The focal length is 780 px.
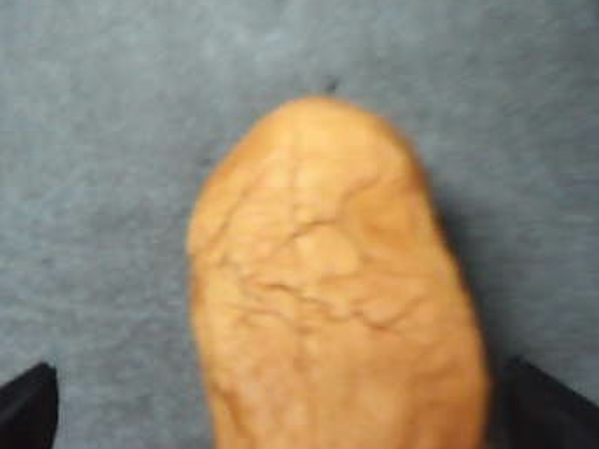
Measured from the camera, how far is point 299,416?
123mm

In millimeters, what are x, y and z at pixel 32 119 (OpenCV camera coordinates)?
(-66, -26, 193)

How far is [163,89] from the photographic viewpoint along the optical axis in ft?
0.644

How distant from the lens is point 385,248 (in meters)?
0.133

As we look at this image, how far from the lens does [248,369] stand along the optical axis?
0.418ft

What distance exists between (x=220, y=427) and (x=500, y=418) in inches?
2.65

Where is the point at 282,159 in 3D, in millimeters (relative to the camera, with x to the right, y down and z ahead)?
(-3, -11, 137)

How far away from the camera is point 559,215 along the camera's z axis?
0.186 meters

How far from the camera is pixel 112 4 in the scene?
0.674 feet

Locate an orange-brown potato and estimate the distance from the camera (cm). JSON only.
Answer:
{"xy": [339, 341], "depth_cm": 12.7}

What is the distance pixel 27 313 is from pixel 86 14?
0.080 metres

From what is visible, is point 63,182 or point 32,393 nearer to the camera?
point 32,393

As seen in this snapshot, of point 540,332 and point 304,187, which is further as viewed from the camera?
point 540,332

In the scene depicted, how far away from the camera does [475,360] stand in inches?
5.19

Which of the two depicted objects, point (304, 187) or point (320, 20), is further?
point (320, 20)

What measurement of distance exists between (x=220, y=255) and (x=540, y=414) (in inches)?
2.23

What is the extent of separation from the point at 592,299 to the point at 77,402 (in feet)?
0.377

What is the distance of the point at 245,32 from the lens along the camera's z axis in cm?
20.3
